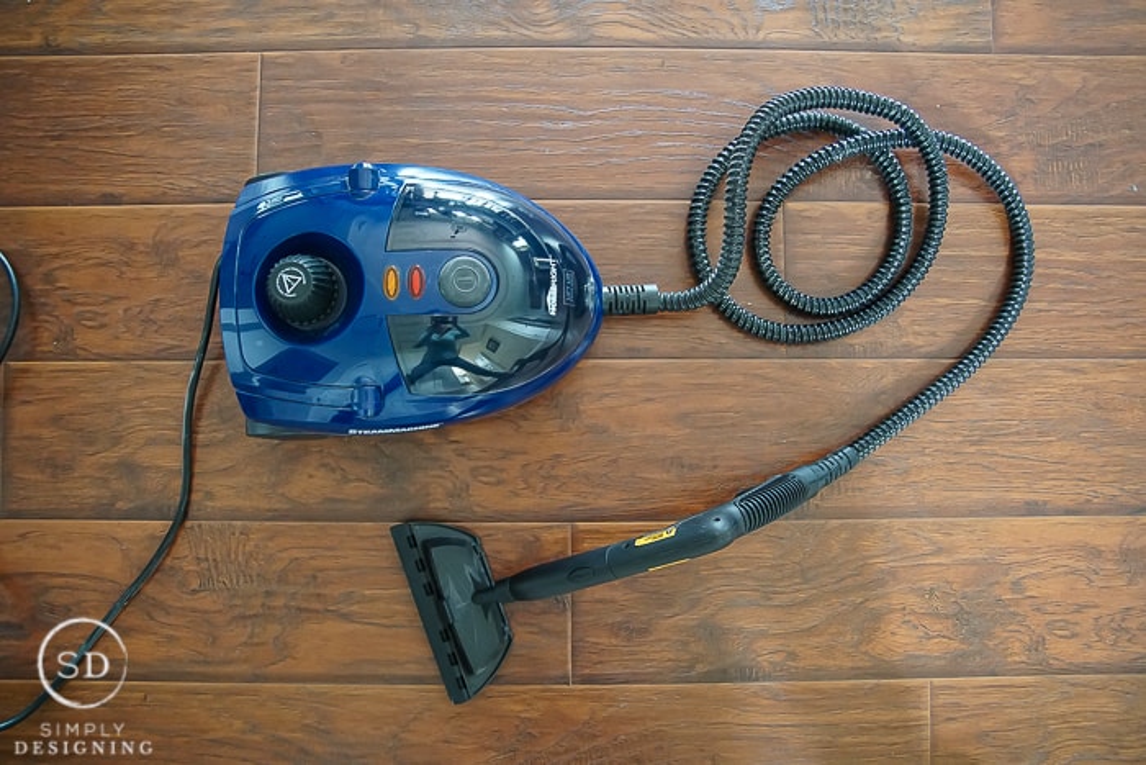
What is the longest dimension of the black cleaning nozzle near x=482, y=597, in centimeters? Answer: about 37.9 cm
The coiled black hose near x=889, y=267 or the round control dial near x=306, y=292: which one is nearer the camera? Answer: the round control dial
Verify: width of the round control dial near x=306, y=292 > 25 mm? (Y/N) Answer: Y
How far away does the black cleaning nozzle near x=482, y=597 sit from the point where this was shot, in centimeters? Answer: about 97.1 cm
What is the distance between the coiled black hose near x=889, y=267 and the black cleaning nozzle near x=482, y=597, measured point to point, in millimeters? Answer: about 440 mm
